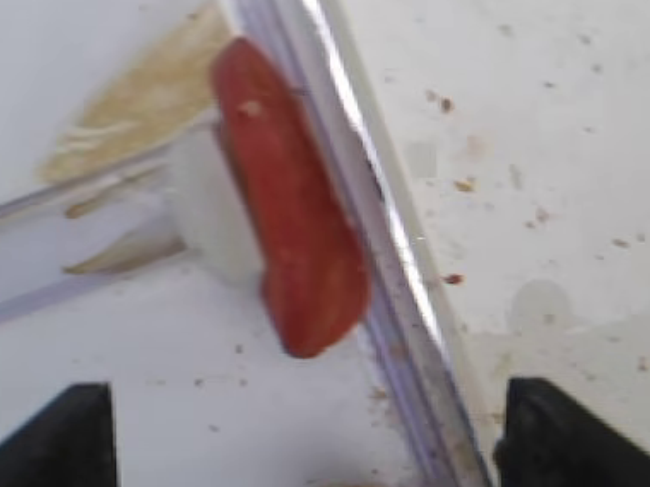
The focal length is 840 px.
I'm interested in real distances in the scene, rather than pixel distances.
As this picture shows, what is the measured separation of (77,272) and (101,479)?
0.161 m

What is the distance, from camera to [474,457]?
281mm

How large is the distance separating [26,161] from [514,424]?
0.189 meters

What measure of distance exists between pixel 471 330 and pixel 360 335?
36mm

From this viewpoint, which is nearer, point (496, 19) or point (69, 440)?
point (69, 440)

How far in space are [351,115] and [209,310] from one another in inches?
3.01

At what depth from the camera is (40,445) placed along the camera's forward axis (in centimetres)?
9.5

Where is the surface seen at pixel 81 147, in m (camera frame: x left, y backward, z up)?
(0.074, -0.254, 0.029)

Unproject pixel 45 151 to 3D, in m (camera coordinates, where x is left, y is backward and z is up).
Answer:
(0.085, -0.253, 0.028)

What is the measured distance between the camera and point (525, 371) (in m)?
0.275

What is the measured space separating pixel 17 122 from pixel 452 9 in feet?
0.438

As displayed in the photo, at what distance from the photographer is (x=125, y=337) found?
268 millimetres

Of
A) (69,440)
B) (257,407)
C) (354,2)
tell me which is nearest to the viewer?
(69,440)

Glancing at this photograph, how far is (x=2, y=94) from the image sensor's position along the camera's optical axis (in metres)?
0.249

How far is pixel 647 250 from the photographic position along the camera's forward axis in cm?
26.7

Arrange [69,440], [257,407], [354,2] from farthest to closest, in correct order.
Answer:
1. [257,407]
2. [354,2]
3. [69,440]

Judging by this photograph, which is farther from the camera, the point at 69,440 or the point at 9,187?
the point at 9,187

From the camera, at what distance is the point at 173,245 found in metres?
0.262

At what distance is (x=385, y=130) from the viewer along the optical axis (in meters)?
0.255

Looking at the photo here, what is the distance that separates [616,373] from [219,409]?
13.0cm

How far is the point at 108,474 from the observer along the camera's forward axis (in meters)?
0.115

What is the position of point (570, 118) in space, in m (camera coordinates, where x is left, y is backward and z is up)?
(-0.074, -0.256, 0.038)
